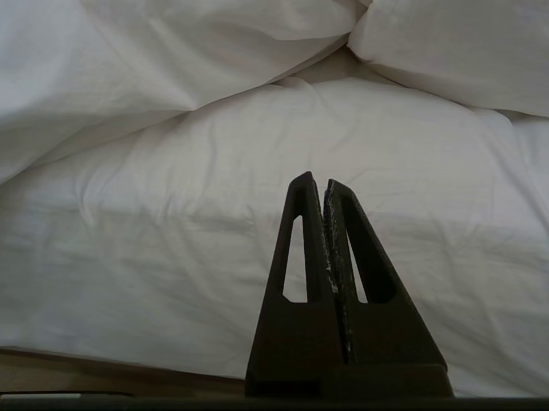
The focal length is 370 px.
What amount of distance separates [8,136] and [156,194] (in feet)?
0.32

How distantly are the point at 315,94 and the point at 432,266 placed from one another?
0.547 feet

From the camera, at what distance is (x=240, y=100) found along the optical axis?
31.0 cm

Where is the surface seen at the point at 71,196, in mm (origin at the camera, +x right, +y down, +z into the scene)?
(-160, -8, 298)

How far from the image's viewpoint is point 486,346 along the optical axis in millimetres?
272

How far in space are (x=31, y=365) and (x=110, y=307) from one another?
0.16 meters

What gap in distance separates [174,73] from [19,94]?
0.318ft

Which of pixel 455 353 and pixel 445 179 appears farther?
pixel 455 353

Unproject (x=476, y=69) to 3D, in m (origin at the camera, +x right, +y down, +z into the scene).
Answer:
(0.150, -0.101, 0.262)

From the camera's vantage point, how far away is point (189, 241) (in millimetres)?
284

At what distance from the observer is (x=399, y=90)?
0.995 feet

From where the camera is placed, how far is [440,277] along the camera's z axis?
255 millimetres

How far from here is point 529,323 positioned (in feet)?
0.83

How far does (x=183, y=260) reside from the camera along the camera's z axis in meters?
0.29

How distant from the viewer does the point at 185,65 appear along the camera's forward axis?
271 millimetres

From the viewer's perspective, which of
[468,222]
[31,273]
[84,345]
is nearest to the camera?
[468,222]

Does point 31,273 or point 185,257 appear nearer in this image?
point 185,257
